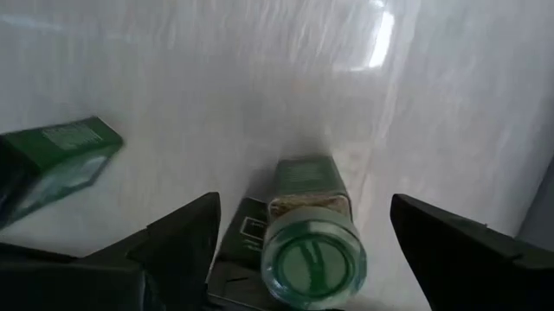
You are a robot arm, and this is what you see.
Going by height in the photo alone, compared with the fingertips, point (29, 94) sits higher.
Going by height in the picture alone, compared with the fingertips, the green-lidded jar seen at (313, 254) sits lower.
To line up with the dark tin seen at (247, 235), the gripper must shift left.
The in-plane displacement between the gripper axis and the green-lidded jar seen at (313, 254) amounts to 0.2 cm right and 1.8 cm down.
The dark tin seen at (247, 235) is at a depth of 17.1 cm.
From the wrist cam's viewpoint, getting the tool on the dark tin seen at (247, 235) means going down.
